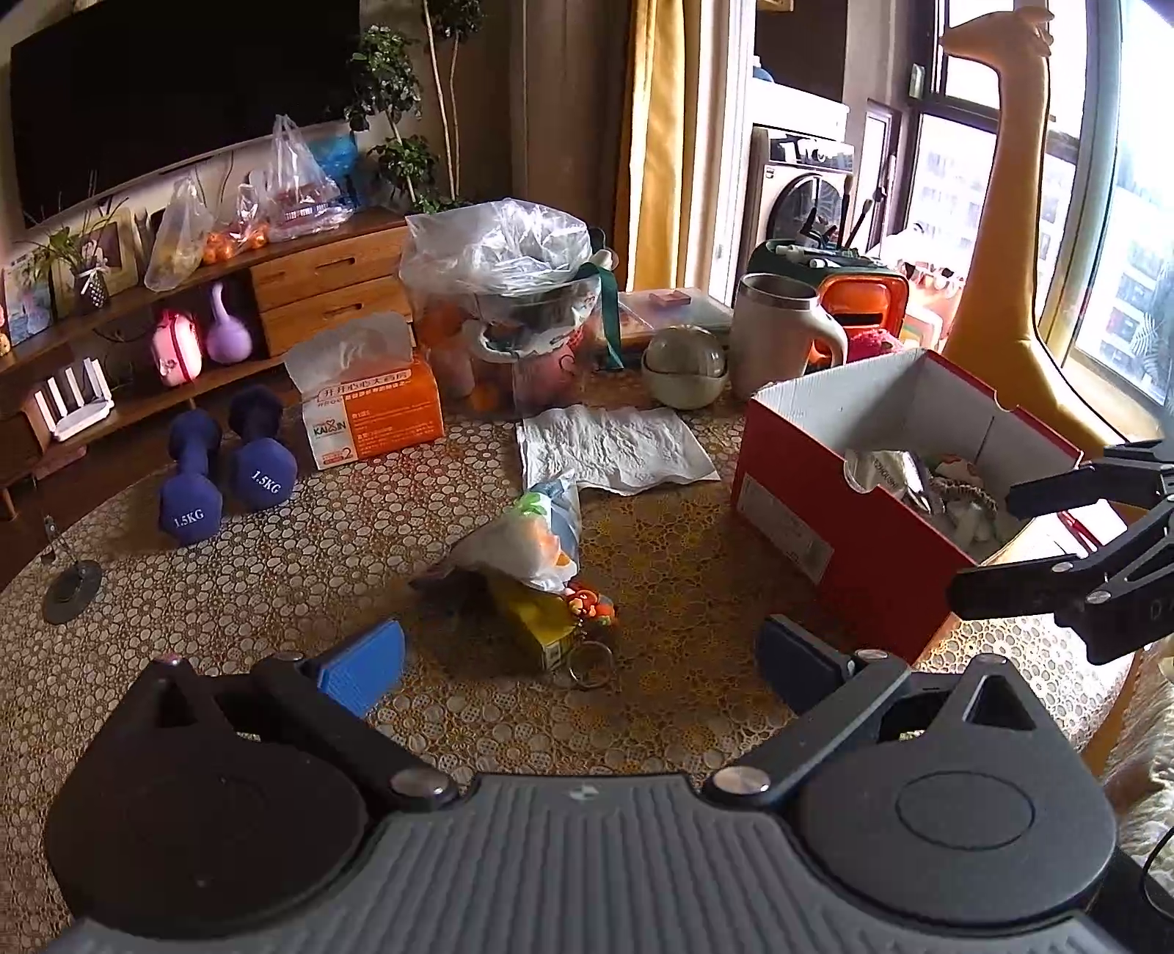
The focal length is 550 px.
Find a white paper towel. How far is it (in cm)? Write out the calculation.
Pixel: (625, 452)
Endpoints: (519, 447), (706, 453)
Span in pixels = √((706 - 519)² + (453 - 447)²) = 187 px
True span ≈ 17.2 cm
Depth = focal length × true span / span in pixels = 550 × 17.2 / 187 = 50.6 cm
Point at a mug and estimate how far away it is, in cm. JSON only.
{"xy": [780, 316], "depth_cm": 50.5}
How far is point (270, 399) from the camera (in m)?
0.506
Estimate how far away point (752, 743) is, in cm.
28.7
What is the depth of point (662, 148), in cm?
142.3
